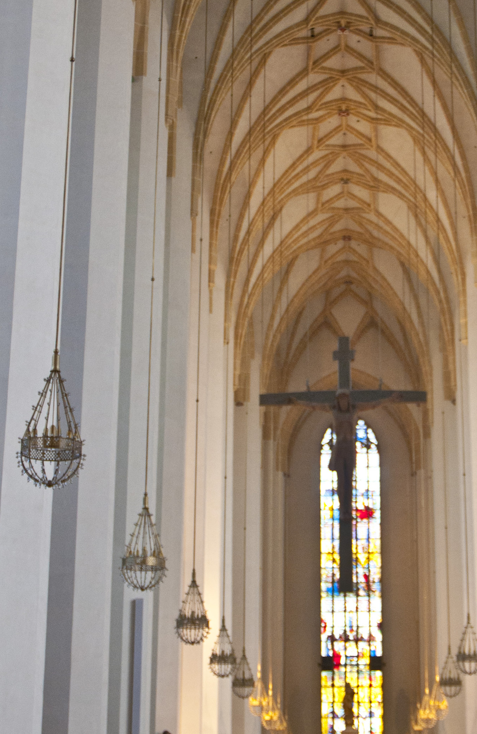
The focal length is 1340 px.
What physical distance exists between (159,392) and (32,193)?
9411 millimetres

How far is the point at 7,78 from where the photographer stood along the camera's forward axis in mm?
12148

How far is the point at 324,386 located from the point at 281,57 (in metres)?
16.4

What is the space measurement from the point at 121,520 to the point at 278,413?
2339cm

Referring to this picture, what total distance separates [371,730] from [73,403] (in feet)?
95.0

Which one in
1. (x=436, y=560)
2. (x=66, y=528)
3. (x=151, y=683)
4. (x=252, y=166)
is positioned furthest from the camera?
(x=436, y=560)

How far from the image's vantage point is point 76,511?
14426 mm

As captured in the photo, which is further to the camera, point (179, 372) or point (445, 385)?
point (445, 385)

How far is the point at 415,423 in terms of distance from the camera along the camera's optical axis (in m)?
41.4

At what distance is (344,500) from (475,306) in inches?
197

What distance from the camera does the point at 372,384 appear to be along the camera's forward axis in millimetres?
42633

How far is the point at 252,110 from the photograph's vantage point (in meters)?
27.9

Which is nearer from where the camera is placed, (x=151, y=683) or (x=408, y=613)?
(x=151, y=683)

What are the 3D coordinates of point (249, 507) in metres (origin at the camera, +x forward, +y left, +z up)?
(34.94, -0.30, -3.63)

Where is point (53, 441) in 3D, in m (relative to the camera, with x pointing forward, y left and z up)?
(10.06, 1.36, -0.54)

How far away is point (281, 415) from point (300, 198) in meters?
9.34

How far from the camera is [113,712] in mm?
17119

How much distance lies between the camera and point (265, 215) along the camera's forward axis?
32705 millimetres

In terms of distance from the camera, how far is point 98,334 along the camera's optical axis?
15289 mm

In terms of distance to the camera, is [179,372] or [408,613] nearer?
[179,372]

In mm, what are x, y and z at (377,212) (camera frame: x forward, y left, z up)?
(34831, -3626, 4051)

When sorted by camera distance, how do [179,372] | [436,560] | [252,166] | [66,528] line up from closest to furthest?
[66,528] < [179,372] < [252,166] < [436,560]

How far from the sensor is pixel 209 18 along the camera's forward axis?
2412 centimetres
